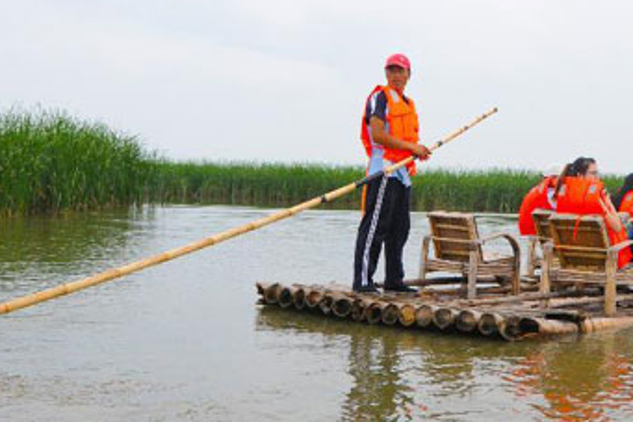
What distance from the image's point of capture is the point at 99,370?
7.11 m

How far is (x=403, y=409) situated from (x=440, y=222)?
5.05 meters

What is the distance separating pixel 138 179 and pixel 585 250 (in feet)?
63.2

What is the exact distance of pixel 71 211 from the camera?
2478 centimetres

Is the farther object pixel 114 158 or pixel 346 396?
pixel 114 158

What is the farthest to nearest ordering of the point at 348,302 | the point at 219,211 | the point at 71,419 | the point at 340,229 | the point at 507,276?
1. the point at 219,211
2. the point at 340,229
3. the point at 507,276
4. the point at 348,302
5. the point at 71,419

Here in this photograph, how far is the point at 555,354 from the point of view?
813 centimetres

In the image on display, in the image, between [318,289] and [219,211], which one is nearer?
[318,289]

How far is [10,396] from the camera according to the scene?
6288mm

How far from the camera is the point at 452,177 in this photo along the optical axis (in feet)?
118

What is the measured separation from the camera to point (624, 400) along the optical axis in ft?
21.2

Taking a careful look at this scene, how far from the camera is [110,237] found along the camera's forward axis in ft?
59.5

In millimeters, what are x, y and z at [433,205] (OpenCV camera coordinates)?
(3960, -189, 35509)

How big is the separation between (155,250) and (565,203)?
729 centimetres

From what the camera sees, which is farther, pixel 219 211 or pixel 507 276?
pixel 219 211

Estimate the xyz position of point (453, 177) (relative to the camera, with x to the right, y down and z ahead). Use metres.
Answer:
(4.72, -1.15, 36.00)

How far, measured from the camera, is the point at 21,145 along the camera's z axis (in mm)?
22502

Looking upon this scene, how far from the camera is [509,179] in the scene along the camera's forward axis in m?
35.8

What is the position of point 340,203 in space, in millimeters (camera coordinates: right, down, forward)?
(838, -260, 36369)

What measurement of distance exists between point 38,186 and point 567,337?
16158 mm

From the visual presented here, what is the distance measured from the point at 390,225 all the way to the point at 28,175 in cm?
1386

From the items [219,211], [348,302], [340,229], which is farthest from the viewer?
[219,211]

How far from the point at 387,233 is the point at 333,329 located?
136cm
